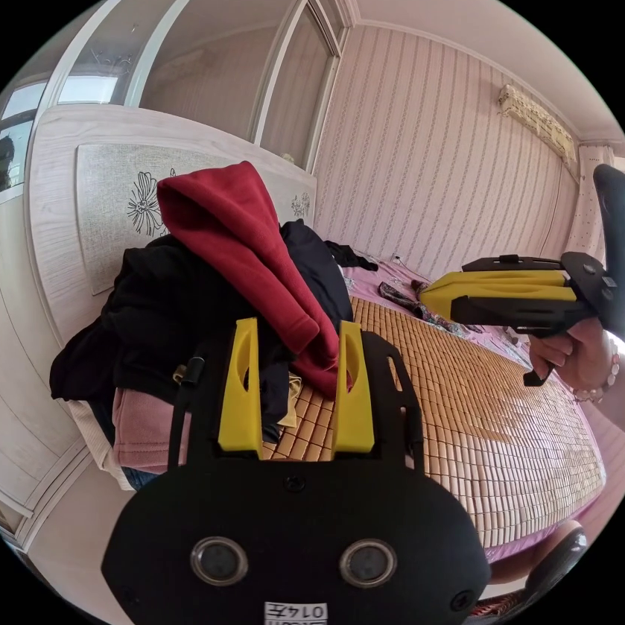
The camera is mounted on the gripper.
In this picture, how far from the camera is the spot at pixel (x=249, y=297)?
Depth: 0.195 metres.
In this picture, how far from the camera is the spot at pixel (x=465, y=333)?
Depth: 0.983 metres.
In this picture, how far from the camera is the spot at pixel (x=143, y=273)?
Depth: 0.180 metres.
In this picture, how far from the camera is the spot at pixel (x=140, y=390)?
Depth: 0.171 metres.
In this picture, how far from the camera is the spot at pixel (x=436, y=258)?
Depth: 1.911 metres.
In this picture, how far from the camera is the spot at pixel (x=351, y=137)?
Depth: 1.580 metres.
